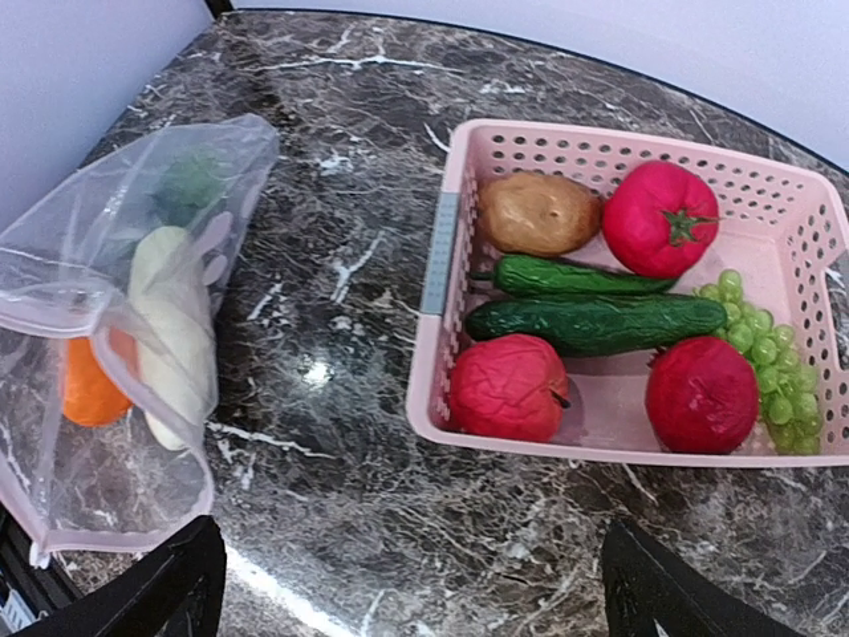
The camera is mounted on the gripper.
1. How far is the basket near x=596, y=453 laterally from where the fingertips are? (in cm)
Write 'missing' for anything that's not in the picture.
Right by 8.6 centimetres
